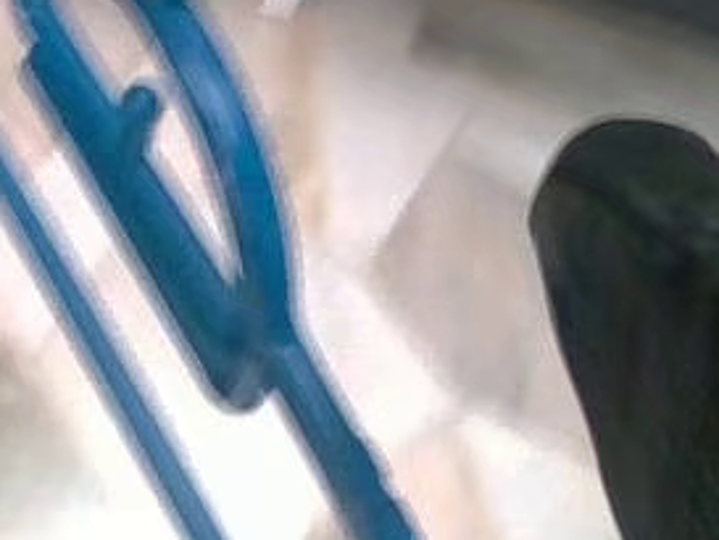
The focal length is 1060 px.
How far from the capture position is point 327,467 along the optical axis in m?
0.129

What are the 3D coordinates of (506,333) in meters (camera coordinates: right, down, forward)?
(0.128, 0.054, 1.001)

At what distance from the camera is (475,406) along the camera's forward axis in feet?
3.144

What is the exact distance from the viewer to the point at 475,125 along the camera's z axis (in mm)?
1109

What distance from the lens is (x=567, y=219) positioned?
0.102 metres

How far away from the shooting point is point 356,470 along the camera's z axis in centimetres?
12.7

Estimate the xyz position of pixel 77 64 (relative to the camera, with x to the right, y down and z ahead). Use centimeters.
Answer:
(-4.1, -3.0, 15.1)

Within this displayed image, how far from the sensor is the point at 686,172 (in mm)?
91

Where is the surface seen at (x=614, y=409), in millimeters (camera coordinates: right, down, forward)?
(21, 11, 95)

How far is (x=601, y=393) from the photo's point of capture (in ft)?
0.320

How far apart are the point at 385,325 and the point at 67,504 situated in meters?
0.318

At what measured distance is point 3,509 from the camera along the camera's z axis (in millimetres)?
807

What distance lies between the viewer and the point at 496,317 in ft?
3.297
